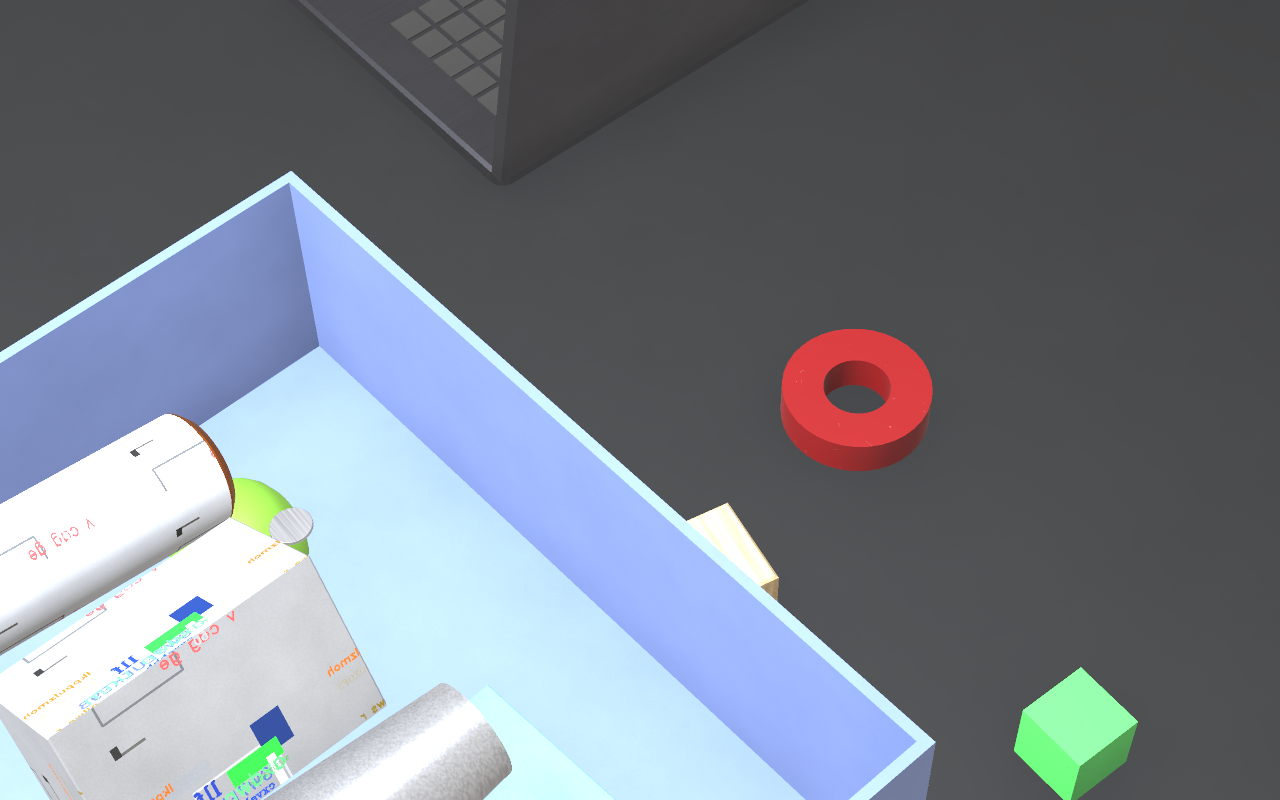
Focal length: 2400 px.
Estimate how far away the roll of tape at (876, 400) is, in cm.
113.6
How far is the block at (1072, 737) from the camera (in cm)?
103.2
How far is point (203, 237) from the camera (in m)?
1.062
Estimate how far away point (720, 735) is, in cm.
103.7
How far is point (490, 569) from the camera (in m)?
1.091
